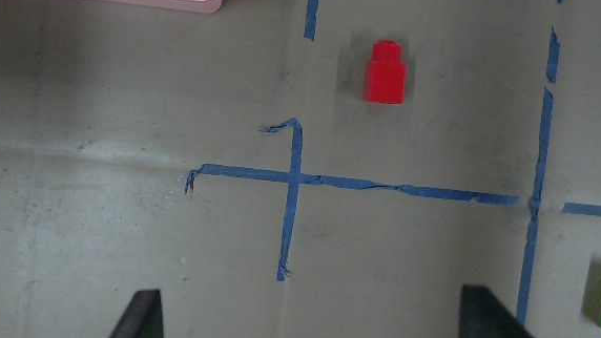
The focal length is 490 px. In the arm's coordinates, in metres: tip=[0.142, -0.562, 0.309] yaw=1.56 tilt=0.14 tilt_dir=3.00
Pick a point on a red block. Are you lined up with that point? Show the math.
Red block: pixel (386, 70)
Where the gripper would land: (280, 192)
Error right in the picture ≈ 0.097 m
Error up in the picture ≈ 0.112 m
Picture right, in the arm's axes = (cos(yaw), sin(yaw)) = (cos(1.56), sin(1.56)) = (0.011, 1.000)
Picture up, in the arm's axes = (-sin(yaw), cos(yaw)) = (-1.000, 0.011)
Move = error right · picture right + error up · picture up = 0.097 · (0.011, 1.000) + 0.112 · (-1.000, 0.011) = (-0.111, 0.098) m
New position = tip + move = (0.142, -0.562) + (-0.111, 0.098) = (0.031, -0.464) m
Distance to move = √((-0.111)² + 0.098²) = 0.148 m
Lined up (within 0.02 m)? 0.148 ≥ 0.02, so no
